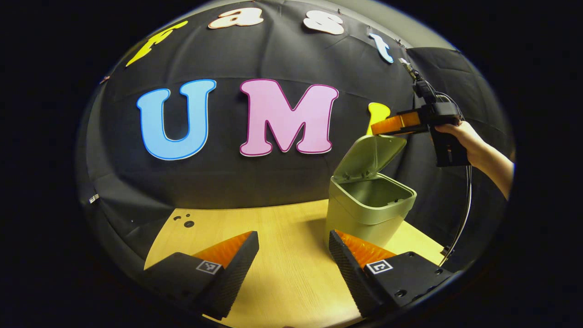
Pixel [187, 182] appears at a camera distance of 47cm.
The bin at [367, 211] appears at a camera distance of 24cm.
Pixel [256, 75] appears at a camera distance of 37cm.
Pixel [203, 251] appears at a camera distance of 8cm.
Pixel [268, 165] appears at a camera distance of 53cm.
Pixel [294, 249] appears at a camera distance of 42cm.
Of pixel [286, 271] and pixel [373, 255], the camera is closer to pixel [373, 255].
